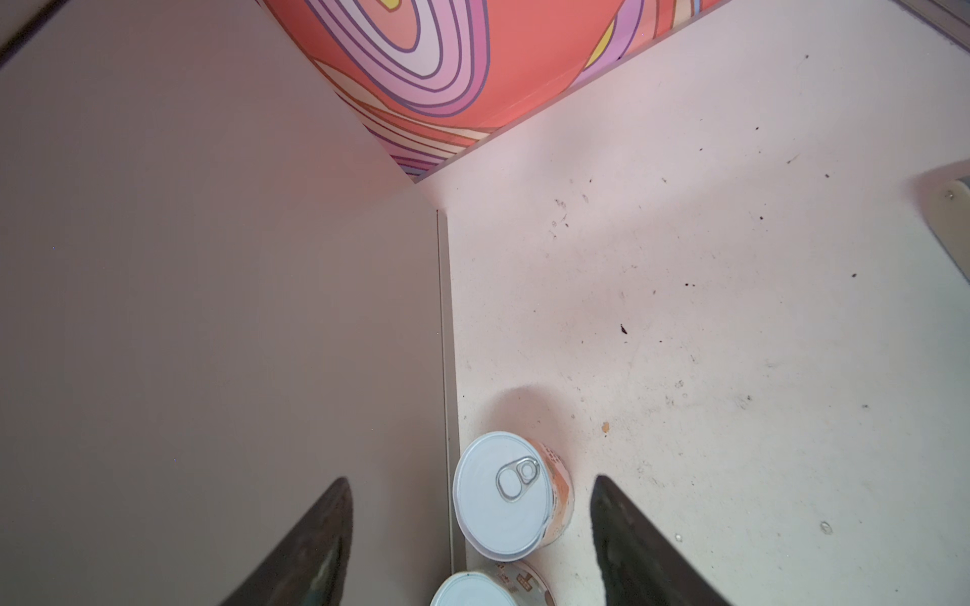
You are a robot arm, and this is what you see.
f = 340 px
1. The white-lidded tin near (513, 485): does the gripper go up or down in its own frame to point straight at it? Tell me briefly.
Go down.
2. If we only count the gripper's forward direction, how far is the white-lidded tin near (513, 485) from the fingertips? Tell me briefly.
About 9.5 cm.
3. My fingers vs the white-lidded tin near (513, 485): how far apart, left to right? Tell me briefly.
Best guess: 3.5 cm to the right.
